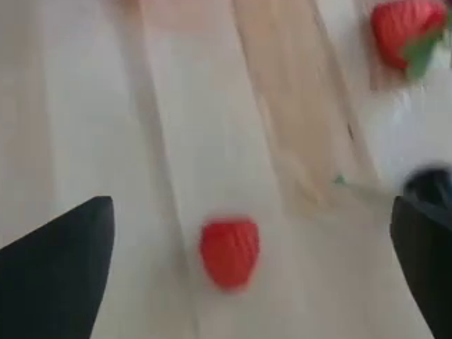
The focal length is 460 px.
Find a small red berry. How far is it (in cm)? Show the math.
Location: (231, 253)
Edge pixels: (230, 216), (230, 291)
Span in the image = 291 - 216 = 75 px
Physical span ≈ 2.8 cm
Distance from the camera = focal length · physical span / span in the image = 460 · 2.8 / 75 = 17.2 cm
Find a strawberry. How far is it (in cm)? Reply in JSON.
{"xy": [408, 29], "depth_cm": 19.8}
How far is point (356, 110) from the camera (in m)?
0.21
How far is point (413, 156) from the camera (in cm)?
20.1
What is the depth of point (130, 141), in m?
0.20
